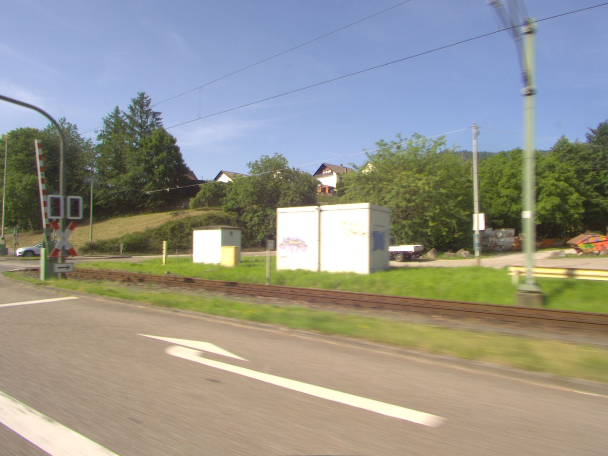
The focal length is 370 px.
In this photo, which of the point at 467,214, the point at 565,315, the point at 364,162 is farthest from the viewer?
the point at 364,162

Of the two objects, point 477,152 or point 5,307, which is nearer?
point 5,307

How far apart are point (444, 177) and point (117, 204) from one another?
5449 cm

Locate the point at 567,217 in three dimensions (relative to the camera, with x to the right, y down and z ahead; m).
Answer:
(38.03, -1.42, 52.20)

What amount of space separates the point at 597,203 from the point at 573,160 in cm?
759

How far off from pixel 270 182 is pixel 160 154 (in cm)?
2044

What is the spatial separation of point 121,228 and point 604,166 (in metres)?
74.9

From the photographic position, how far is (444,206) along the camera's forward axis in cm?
3524

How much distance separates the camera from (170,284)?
1346 cm

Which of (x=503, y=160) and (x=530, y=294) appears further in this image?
(x=503, y=160)

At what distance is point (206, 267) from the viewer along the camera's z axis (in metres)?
19.8

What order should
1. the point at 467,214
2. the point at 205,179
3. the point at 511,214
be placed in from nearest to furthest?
1. the point at 467,214
2. the point at 511,214
3. the point at 205,179

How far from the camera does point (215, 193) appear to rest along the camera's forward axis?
200ft

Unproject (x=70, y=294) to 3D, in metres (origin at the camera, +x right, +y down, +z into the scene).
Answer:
(-6.43, 1.78, 10.59)

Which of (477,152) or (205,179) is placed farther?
(205,179)

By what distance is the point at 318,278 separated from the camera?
1552 centimetres

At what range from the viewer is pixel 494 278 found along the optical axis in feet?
44.5

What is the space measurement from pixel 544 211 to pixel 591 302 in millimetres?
47670

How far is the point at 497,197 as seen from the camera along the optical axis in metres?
50.6

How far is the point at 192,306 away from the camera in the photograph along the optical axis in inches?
312

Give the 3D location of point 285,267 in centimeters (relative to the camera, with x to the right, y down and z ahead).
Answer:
(-88, 187, 1845)

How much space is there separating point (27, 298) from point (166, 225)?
43.8 meters

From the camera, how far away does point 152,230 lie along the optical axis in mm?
50603
